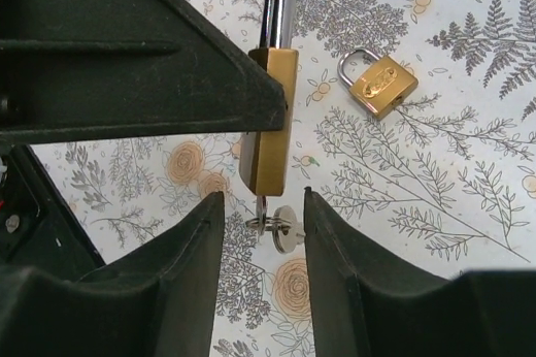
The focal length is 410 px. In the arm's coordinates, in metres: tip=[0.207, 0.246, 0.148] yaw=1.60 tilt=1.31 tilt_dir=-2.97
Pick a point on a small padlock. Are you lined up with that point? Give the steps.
Small padlock: at (378, 84)
Going straight down, the gripper lands at: (263, 200)
Error right in the picture ≈ 0.026 m
Error up in the picture ≈ 0.107 m
Picture right, in the arm's axes = (cos(yaw), sin(yaw)) = (cos(1.60), sin(1.60)) = (-0.029, 1.000)
Picture up, in the arm's axes = (-sin(yaw), cos(yaw)) = (-1.000, -0.029)
Move = error right × picture right + error up × picture up = 0.026 × (-0.029, 1.000) + 0.107 × (-1.000, -0.029) = (-0.108, 0.023) m
New position = tip + move = (0.207, 0.246) + (-0.108, 0.023) = (0.099, 0.269) m
Distance to move = √((-0.108)² + 0.023²) = 0.110 m
Lined up (within 0.02 m)? 0.110 ≥ 0.02, so no
